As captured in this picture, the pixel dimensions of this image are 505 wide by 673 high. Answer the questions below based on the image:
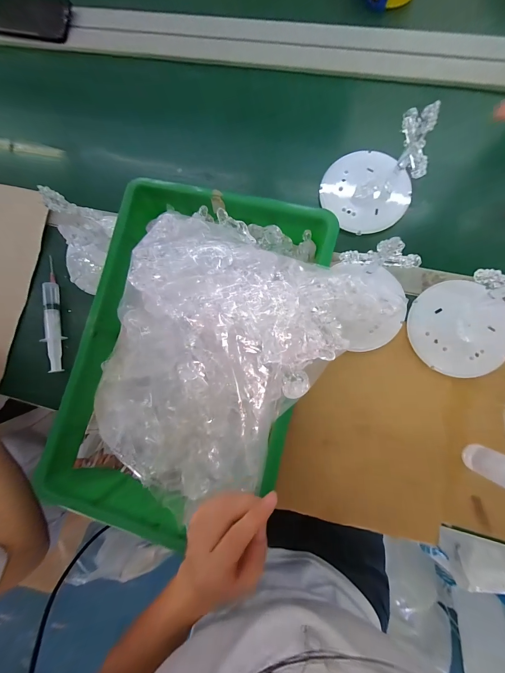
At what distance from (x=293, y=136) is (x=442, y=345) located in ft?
1.744

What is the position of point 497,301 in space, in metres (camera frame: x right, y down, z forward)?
(0.325, -0.046, 0.344)

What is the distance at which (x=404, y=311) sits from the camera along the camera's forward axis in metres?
0.360

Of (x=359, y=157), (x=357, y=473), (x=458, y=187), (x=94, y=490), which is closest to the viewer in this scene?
(x=94, y=490)

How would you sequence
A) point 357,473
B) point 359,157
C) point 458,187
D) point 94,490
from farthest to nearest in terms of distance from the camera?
point 458,187 > point 359,157 > point 357,473 > point 94,490

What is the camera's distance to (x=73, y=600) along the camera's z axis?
83.6 cm

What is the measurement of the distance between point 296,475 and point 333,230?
0.320 m

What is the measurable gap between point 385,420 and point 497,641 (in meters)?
0.862

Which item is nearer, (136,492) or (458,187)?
(136,492)

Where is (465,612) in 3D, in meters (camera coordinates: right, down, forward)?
(0.600, 0.779, 0.732)

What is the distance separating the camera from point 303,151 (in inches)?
23.18

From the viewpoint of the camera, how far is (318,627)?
21.6cm

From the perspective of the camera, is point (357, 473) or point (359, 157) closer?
point (357, 473)

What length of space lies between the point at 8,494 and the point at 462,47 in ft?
3.225

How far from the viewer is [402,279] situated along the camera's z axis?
0.368 m

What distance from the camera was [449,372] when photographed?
34.6 centimetres

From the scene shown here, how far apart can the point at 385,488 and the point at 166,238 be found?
0.418 metres

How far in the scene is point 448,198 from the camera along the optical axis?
1.655ft

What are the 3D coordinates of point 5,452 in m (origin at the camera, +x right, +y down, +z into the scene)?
(-0.381, 0.179, 0.400)

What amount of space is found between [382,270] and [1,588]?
26.52 inches

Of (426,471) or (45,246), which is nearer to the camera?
(426,471)

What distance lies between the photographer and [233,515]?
0.689 feet

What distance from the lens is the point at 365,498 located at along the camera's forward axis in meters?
0.354
